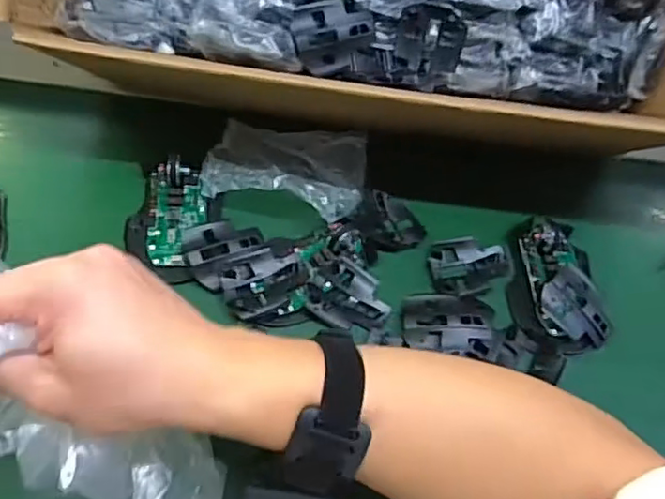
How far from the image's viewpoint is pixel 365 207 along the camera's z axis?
505 mm

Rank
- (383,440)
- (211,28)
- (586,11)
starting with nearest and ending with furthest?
(383,440) → (211,28) → (586,11)

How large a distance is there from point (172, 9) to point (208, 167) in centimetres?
12.5

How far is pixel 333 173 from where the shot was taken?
0.514 m

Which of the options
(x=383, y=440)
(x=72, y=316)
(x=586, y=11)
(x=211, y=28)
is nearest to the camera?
(x=72, y=316)

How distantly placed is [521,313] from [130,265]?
321 millimetres

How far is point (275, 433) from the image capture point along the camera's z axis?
0.897 ft

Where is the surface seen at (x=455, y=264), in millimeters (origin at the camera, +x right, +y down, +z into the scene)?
(103, 12, 503)

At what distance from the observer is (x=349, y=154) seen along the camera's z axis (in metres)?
0.507

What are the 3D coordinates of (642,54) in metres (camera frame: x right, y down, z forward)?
(0.257, -0.161, 0.498)

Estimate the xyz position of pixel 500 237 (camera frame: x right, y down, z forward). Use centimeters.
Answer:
(14.7, -1.0, 52.5)

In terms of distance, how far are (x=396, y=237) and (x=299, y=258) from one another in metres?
0.090

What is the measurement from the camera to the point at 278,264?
1.511 feet

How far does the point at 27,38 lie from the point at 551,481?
403 mm

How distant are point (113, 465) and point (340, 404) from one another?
11.5 cm

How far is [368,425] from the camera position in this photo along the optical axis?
0.278 m

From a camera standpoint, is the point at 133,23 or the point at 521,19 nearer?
the point at 133,23

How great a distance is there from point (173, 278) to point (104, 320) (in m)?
0.204

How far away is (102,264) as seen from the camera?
0.273 meters

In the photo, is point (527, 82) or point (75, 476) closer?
point (75, 476)

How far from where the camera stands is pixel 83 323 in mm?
250

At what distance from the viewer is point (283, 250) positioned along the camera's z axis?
0.473 m
